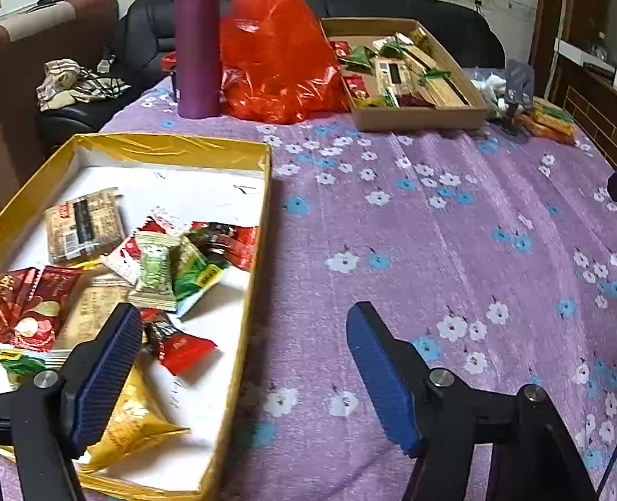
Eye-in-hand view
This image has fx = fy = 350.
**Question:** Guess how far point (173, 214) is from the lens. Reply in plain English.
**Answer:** Point (173, 214) sits about 30.4 centimeters away.

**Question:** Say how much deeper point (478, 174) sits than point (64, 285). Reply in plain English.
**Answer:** Around 19.6 centimeters deeper.

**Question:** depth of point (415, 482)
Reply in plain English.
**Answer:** Point (415, 482) sits about 5.5 centimeters away.

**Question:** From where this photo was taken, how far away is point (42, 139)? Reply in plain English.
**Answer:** That's 105.1 centimeters.

